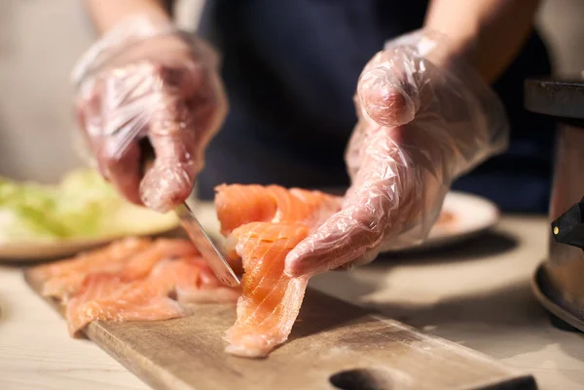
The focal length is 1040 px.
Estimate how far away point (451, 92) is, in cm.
72.4
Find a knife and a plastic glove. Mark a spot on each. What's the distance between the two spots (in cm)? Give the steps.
Knife: at (195, 228), depth ≈ 74.7 cm
Plastic glove: at (404, 152), depth ≈ 68.9 cm
Difference across the image ≈ 15.3 cm
Depth difference = 74.7 - 68.9 = 5.8 cm
Straight-line distance = √(difference across the image² + depth difference²) = √(15.3² + 5.8²) = 16.4 cm
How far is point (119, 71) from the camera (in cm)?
86.7
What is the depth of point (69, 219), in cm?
95.4
